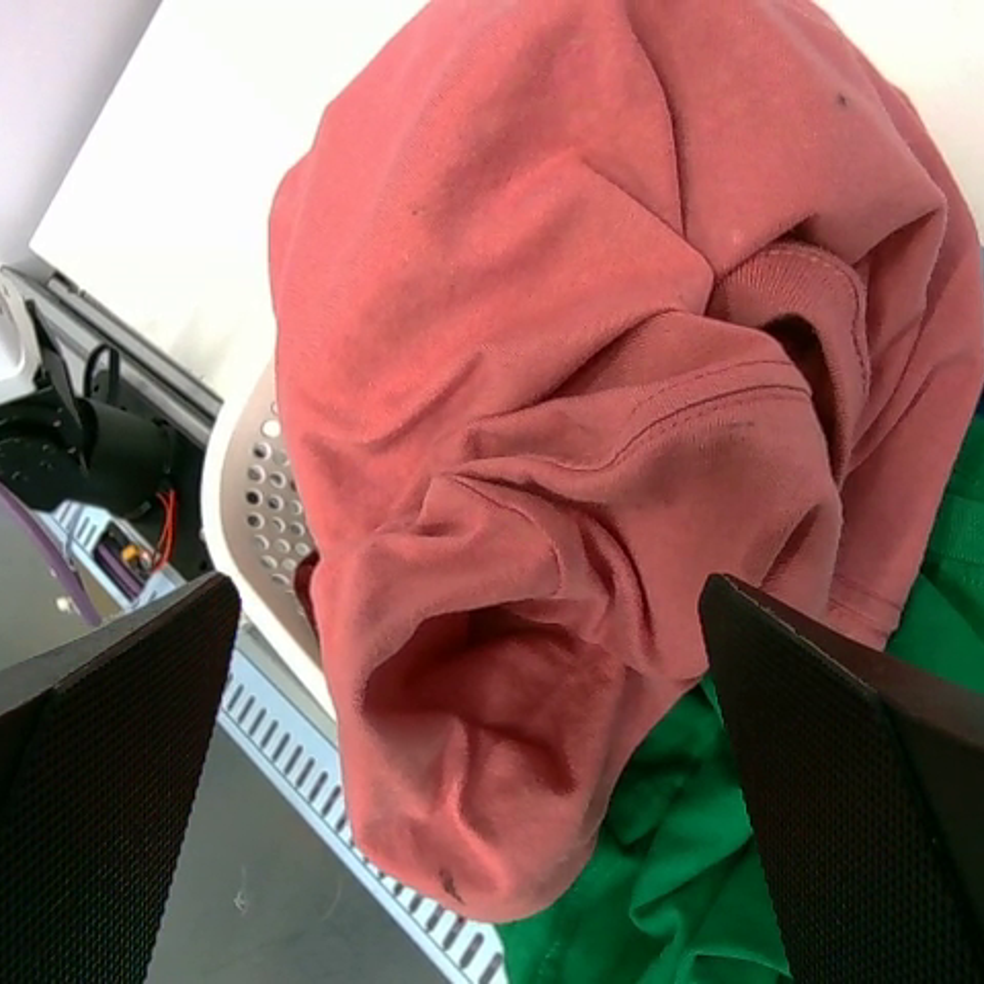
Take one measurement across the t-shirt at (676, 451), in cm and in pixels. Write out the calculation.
Physical size ≈ 17.5 cm
Endpoints: (293, 468), (963, 440)
Size in pixels = sqrt((963 - 293)^2 + (468 - 440)^2) = 671 px
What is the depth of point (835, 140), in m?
0.168
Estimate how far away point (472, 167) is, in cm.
19.0
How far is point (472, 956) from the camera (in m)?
0.351
